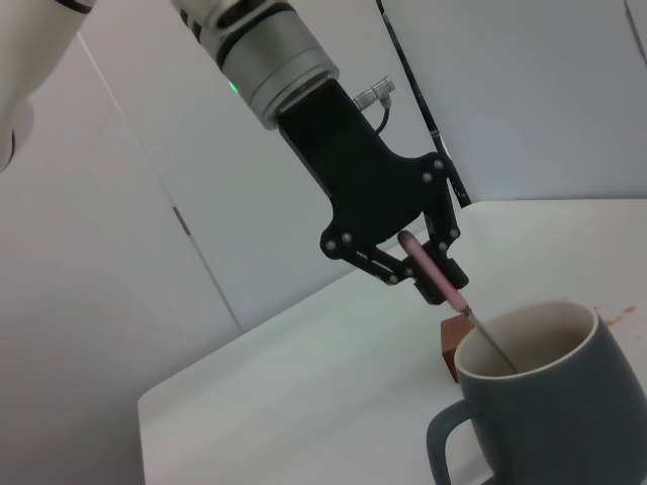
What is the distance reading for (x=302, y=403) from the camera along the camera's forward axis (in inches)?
22.72

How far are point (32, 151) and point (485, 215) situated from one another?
0.616 meters

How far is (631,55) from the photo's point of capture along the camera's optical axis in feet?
2.009

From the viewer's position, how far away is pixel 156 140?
81.9 centimetres

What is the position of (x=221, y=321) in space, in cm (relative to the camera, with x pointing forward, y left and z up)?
(87.8, 15.5, -11.2)

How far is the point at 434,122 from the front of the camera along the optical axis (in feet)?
3.147

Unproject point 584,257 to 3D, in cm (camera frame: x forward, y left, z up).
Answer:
(60.6, -25.0, -1.3)

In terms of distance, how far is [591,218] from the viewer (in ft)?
2.285

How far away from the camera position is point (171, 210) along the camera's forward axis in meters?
0.836

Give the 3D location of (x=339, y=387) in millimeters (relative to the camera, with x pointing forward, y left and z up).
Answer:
(573, -8, -134)

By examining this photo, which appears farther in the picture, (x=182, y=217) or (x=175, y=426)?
(x=182, y=217)

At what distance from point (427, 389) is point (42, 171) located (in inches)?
22.16

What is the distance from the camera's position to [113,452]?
2.762 ft

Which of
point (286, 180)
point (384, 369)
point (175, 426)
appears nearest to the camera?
point (384, 369)

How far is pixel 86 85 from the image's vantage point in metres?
0.784

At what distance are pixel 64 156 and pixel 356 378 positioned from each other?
0.482m

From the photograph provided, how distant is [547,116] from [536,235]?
0.151 m

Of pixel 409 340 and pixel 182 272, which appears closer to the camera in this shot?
pixel 409 340

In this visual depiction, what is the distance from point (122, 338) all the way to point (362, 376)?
0.405m

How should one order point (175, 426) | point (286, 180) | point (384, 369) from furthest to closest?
1. point (286, 180)
2. point (175, 426)
3. point (384, 369)

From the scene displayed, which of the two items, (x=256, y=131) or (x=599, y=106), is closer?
(x=599, y=106)

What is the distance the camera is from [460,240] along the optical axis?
83.2cm

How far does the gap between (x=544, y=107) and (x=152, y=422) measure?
59.5 cm
